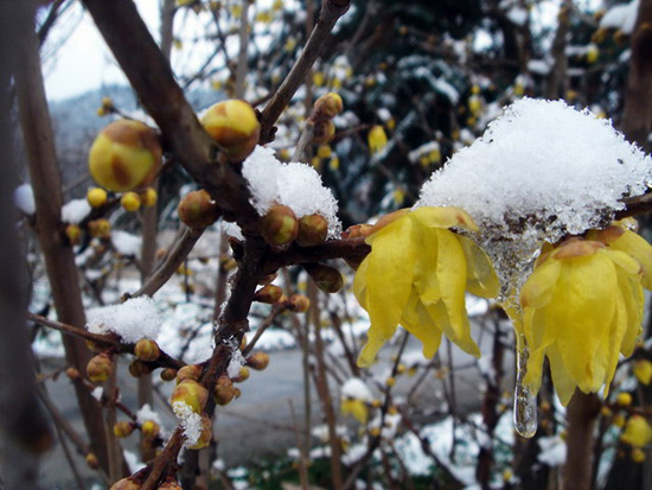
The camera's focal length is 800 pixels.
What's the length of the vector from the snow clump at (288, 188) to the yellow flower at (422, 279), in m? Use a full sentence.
As the crow flies, the snow clump at (288, 188) to the yellow flower at (422, 279) is 0.023 m.
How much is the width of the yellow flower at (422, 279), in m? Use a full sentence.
Measured across, the yellow flower at (422, 279) comes to 0.018 m.
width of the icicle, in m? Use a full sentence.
For the icicle, the width is 0.003 m.
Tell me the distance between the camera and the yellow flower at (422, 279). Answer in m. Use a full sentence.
The range from the camera to the yellow flower at (422, 279) is 0.111 m.
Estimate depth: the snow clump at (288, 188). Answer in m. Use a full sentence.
Along the camera's viewing axis, the snow clump at (288, 188) is 0.113 m out.
